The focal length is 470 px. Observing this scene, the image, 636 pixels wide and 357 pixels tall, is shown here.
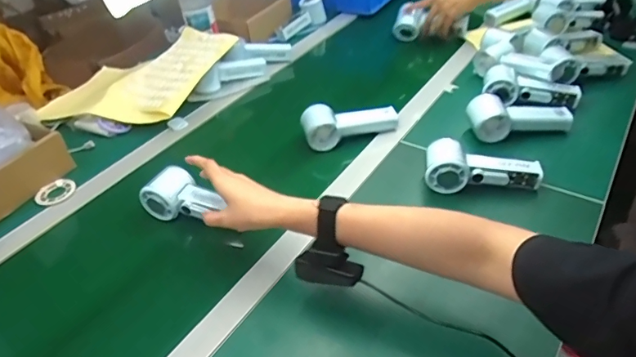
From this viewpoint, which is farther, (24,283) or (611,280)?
(24,283)

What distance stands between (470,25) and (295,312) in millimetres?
810

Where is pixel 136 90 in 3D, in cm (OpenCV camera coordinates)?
(-35.8, -17.4, 91.8)

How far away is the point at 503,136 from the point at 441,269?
35.0 centimetres

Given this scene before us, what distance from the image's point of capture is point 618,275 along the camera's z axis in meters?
0.313

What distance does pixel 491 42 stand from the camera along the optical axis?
3.014 feet

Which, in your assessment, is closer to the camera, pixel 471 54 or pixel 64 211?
pixel 64 211

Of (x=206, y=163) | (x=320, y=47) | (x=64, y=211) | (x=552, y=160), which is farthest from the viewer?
(x=320, y=47)

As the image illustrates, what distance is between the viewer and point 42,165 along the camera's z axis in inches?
29.64

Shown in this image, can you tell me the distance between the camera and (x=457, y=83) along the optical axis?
86.7 cm

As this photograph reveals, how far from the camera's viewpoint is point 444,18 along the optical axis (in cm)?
113.0

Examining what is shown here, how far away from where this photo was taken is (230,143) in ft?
4.012

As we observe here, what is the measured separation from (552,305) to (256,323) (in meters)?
0.304

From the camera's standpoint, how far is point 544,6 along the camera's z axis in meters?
1.006

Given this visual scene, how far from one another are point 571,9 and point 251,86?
26.62 inches

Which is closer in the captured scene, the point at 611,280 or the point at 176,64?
the point at 611,280

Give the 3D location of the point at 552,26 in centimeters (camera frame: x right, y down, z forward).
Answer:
(54.3, -35.2, 107.7)

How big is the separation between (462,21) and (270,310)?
2.763 ft

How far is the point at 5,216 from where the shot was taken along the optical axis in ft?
2.339

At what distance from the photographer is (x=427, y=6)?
43.03 inches

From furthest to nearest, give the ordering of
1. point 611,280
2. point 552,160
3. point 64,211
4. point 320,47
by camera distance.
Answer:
1. point 320,47
2. point 552,160
3. point 64,211
4. point 611,280

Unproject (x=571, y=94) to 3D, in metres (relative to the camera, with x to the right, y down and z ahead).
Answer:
(0.423, -0.140, 0.775)

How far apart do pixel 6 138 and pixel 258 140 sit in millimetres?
612
